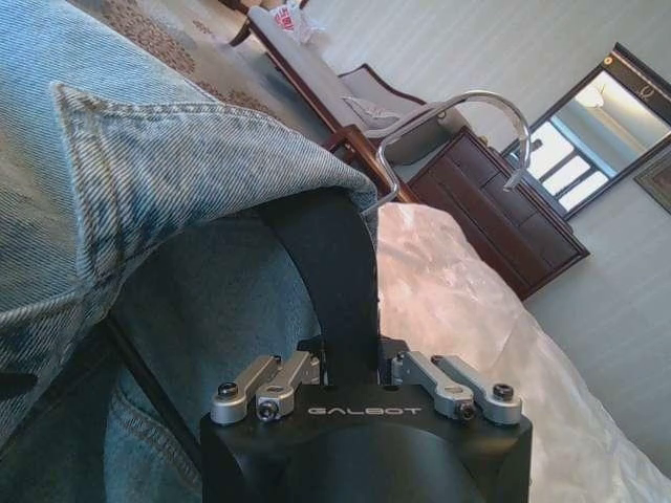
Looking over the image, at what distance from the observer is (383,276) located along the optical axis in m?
0.724

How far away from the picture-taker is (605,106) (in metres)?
2.721

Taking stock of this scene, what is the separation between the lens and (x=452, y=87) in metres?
3.229

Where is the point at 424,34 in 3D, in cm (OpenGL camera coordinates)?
(75.4, 178.1, -330.1)

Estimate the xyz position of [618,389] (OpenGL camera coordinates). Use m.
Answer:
(2.003, -0.951, -2.829)

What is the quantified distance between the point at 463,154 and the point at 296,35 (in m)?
1.691

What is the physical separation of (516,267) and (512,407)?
280.5cm

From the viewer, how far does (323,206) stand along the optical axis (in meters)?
0.188

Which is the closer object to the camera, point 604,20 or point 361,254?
point 361,254

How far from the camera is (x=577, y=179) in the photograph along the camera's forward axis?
284.8cm

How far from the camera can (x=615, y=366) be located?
2.829 metres

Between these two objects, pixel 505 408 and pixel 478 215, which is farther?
pixel 478 215

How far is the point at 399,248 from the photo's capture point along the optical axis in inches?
33.70

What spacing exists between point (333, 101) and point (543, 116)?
1.500 m

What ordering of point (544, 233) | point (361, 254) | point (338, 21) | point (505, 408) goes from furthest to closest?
point (338, 21) → point (544, 233) → point (361, 254) → point (505, 408)

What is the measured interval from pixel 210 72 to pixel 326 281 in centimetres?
277.7

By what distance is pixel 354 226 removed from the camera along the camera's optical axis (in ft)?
0.637

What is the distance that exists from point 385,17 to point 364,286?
151.49 inches

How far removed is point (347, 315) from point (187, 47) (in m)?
2.918

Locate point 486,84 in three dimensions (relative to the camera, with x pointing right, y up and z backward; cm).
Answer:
(119.1, 129.3, -311.0)

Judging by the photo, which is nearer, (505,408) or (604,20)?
(505,408)

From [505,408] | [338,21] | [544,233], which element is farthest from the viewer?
[338,21]

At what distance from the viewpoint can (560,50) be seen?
284.7 cm
